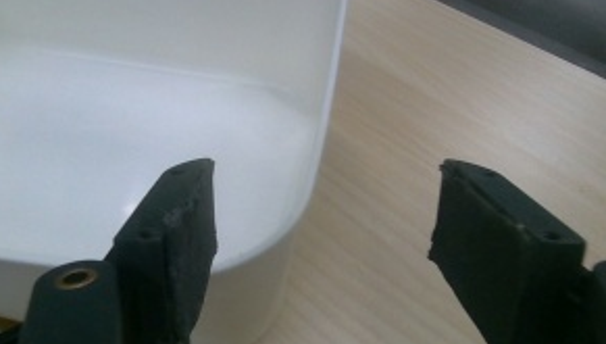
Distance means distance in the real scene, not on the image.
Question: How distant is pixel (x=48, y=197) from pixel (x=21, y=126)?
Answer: About 2.4 inches

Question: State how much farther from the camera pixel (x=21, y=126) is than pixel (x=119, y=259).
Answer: About 7.6 inches

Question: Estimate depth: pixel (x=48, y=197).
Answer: About 9.2 inches

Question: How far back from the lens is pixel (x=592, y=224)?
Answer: About 10.2 inches

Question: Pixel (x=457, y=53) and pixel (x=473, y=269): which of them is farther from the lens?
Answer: Pixel (x=457, y=53)

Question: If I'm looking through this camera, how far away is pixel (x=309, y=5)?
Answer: About 10.1 inches

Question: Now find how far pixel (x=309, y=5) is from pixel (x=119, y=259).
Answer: About 8.6 inches

